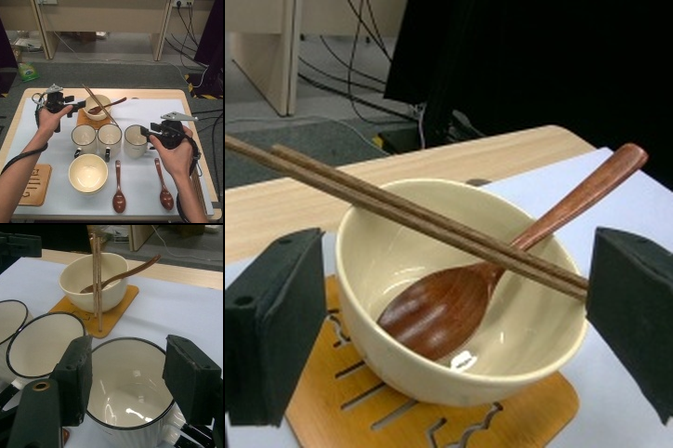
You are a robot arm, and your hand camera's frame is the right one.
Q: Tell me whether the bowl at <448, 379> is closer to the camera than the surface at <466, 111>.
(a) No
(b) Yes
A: (b)
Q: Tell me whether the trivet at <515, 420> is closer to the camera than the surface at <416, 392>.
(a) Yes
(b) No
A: (b)
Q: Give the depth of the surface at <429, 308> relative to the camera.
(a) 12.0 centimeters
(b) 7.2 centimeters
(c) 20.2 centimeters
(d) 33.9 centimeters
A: (c)
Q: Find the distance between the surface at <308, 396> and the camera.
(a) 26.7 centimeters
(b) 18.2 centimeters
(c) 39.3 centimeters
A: (b)
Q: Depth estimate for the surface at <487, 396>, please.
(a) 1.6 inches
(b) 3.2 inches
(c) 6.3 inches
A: (c)
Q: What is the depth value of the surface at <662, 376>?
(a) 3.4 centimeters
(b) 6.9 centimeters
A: (b)
